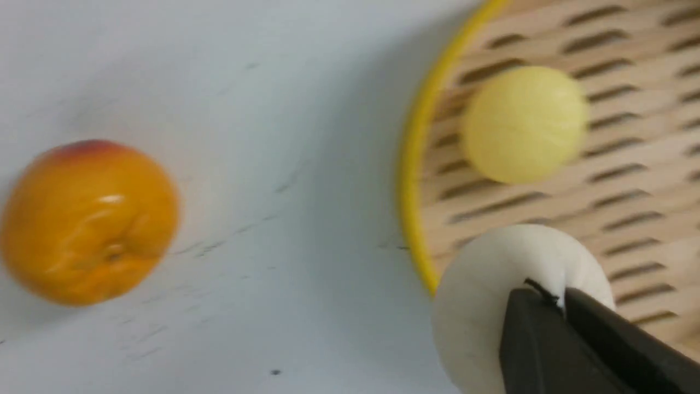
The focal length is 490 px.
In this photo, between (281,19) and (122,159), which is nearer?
(122,159)

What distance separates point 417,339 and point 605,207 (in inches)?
4.89

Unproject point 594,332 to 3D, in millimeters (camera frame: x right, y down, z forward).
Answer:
(47, 25, 96)

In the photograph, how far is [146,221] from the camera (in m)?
0.236

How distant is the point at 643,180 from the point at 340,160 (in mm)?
157

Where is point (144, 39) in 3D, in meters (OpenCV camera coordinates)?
(-0.118, -0.093, 0.281)

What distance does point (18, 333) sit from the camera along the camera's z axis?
0.972 ft

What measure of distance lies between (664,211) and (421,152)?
0.411ft

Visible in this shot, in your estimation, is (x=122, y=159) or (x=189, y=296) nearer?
(x=122, y=159)

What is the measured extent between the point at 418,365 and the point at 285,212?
4.65 inches

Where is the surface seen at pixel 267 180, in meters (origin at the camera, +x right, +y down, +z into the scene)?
(-0.050, -0.013, 0.284)

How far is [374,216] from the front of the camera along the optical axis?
284 millimetres

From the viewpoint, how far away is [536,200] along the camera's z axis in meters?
0.250

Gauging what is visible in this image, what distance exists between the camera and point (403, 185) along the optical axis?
0.254 meters

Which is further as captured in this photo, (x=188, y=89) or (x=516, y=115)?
(x=188, y=89)

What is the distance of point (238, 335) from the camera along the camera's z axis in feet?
0.956

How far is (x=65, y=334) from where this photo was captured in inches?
11.62

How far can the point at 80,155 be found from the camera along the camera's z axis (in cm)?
22.8

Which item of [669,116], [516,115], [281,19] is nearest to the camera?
[516,115]

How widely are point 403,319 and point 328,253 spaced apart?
5.8 cm

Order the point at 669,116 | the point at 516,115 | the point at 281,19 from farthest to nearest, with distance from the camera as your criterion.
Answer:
1. the point at 281,19
2. the point at 669,116
3. the point at 516,115

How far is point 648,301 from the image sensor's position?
0.249 meters

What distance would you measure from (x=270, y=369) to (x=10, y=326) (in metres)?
0.159
